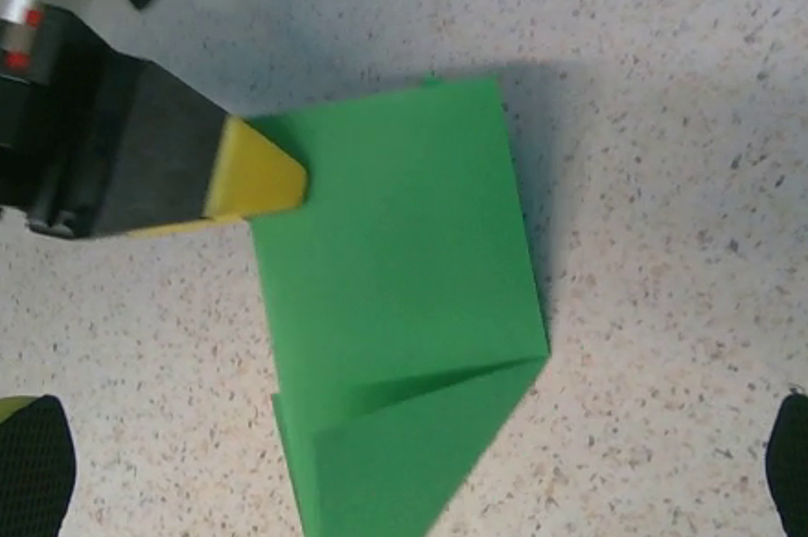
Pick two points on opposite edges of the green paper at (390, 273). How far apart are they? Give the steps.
True size ≈ 15.3 cm
Edge pixels: (358, 102), (437, 515)
Size in pixels = sqrt((437 - 358)^2 + (515 - 102)^2) = 420 px
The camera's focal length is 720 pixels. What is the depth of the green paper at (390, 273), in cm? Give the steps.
Depth = focal length * true size / size in pixels = 720 * 15.3 / 420 = 26.2 cm
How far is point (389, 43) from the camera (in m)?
0.367
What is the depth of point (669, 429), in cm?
23.6
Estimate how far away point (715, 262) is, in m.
0.251
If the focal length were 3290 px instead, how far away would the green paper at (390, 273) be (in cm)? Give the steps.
Depth = focal length * true size / size in pixels = 3290 * 15.3 / 420 = 119.8 cm
